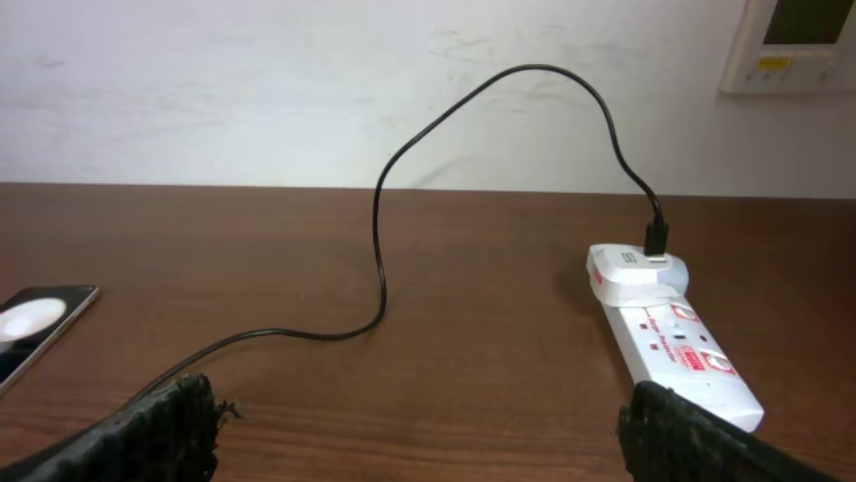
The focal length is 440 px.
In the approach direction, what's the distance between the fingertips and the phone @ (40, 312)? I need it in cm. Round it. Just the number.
24

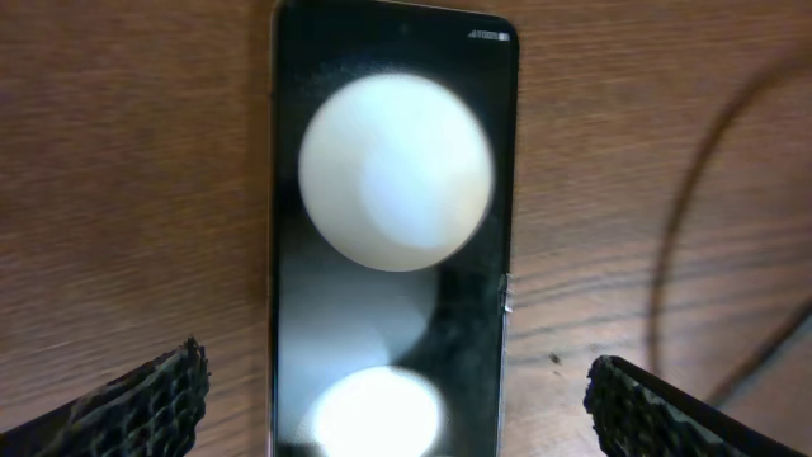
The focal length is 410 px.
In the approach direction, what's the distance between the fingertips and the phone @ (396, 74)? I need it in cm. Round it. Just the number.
6

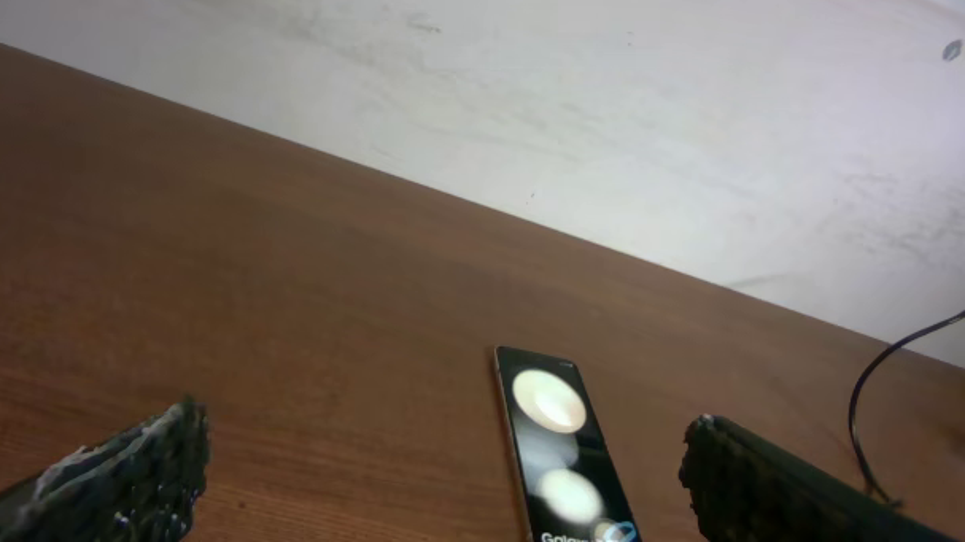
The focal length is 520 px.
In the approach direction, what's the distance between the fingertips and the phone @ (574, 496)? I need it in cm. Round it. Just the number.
14

